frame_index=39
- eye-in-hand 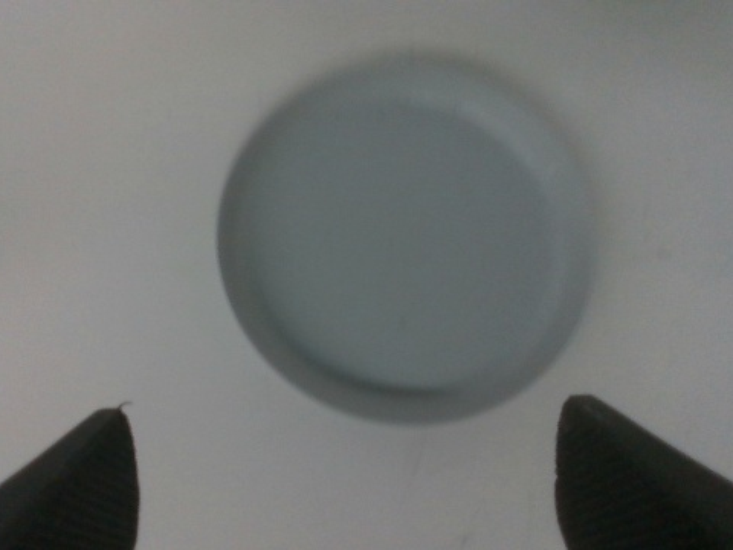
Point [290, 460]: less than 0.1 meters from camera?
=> No
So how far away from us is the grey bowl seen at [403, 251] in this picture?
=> Approx. 0.342 meters
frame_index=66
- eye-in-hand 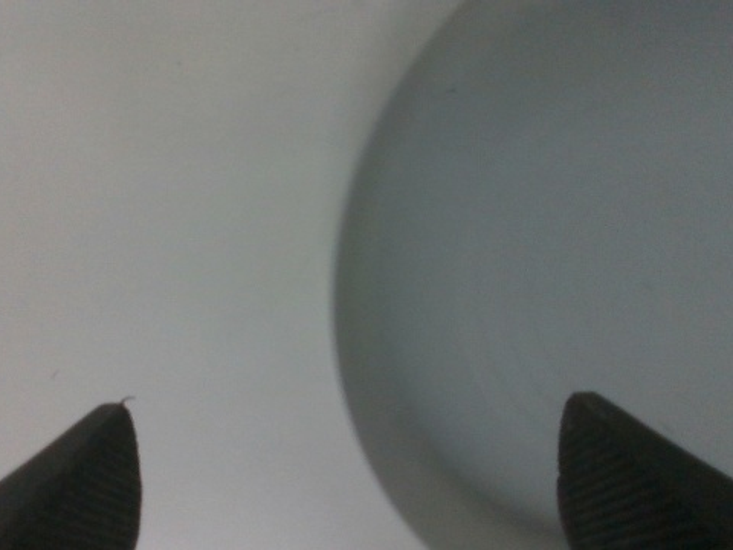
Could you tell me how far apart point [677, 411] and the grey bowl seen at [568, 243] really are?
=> Approx. 0.057 meters
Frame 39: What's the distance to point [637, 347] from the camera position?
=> Approx. 0.352 meters
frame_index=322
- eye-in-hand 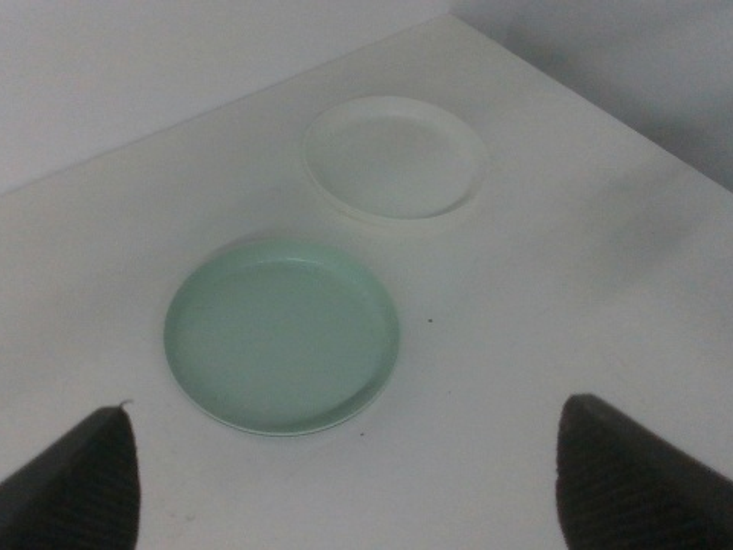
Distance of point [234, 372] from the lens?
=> Approx. 0.528 meters
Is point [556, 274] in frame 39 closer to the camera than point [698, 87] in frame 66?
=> No
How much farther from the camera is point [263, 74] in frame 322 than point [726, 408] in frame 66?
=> 0.559 meters
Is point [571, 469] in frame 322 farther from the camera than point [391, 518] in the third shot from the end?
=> No
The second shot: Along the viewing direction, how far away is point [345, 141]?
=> Approx. 0.169 meters
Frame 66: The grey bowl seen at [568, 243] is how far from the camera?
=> Approx. 0.179 meters
